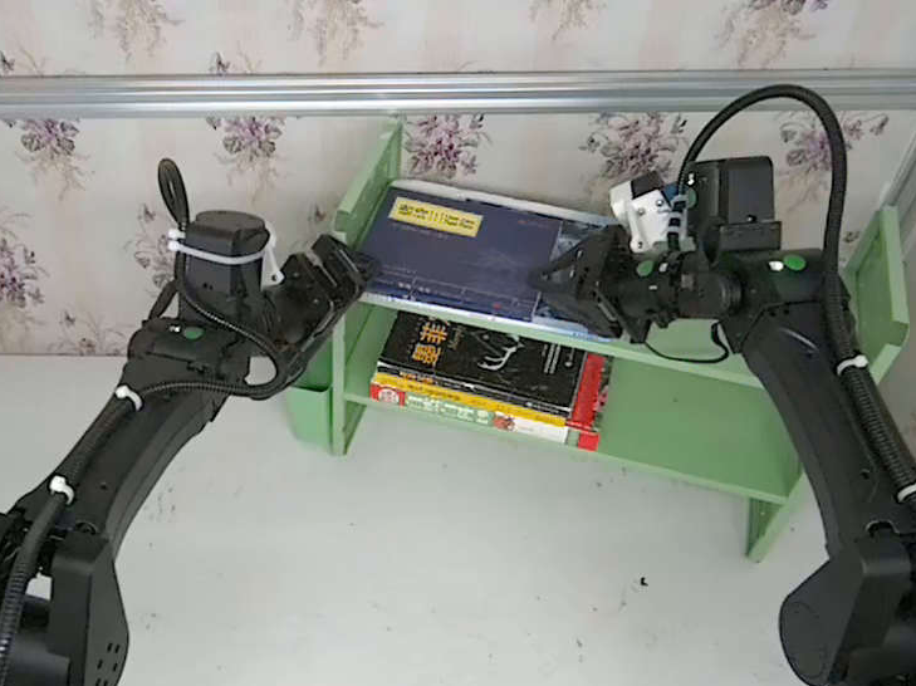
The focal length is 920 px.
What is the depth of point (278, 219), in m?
1.127
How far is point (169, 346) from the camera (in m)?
0.705
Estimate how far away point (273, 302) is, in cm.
81.4
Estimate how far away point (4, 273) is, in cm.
119.4
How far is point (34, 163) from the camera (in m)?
1.097
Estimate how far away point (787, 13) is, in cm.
96.4
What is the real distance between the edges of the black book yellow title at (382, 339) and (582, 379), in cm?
21.7
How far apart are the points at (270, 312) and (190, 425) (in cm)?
17.0
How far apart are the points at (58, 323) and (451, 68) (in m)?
0.608
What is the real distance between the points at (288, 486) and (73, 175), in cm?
45.7
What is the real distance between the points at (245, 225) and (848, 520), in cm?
49.0
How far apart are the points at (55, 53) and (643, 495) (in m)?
0.843
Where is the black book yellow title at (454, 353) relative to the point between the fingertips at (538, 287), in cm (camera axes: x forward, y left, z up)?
11.1, 7.0, -5.3
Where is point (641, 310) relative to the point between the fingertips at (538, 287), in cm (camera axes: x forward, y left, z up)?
-9.5, -7.0, -3.7
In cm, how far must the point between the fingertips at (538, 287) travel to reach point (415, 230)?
14.6
